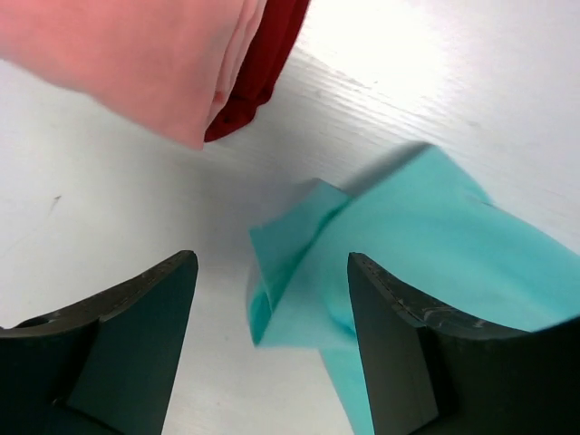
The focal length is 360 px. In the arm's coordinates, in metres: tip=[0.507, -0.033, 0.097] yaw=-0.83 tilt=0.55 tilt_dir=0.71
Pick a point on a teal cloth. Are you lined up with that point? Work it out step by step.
Teal cloth: at (428, 224)
Going straight down, the gripper lands at: (273, 207)
Error right in the picture ≈ 0.096 m
Error up in the picture ≈ -0.011 m
Picture right, in the arm's axes = (cos(yaw), sin(yaw)) = (cos(-0.83), sin(-0.83)) = (0.675, -0.738)
Picture up, in the arm's axes = (-sin(yaw), cos(yaw)) = (0.738, 0.675)
Move = error right × picture right + error up × picture up = 0.096 × (0.675, -0.738) + (-0.011) × (0.738, 0.675) = (0.057, -0.078) m
Goal = tip + move = (0.507, -0.033) + (0.057, -0.078) = (0.564, -0.111) m
Distance to move = √(0.057² + (-0.078)²) = 0.097 m
Lined up (within 0.02 m)? 0.097 ≥ 0.02, so no
